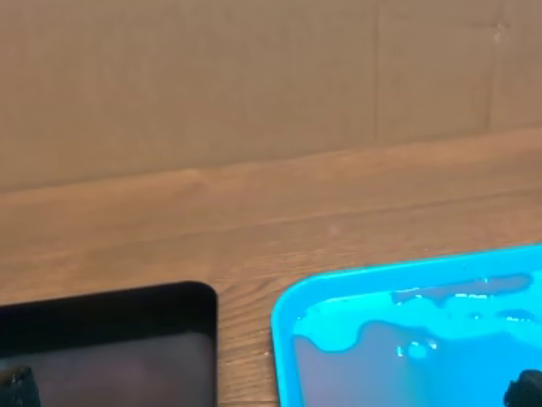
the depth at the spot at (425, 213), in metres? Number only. 0.466
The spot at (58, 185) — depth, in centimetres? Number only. 62.5
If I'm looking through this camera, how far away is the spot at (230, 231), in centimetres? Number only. 47.6
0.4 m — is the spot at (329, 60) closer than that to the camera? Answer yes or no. no
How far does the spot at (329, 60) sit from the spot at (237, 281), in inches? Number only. 12.1
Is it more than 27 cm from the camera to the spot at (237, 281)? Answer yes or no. yes
